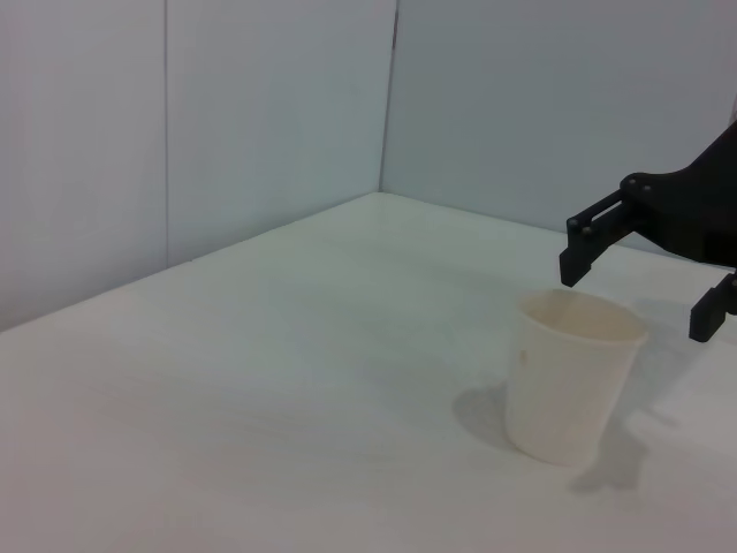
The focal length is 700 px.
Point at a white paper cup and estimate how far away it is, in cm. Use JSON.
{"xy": [582, 340], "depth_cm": 35.5}
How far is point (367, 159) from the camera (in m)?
0.87
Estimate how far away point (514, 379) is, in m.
0.39
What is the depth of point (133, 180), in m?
0.54
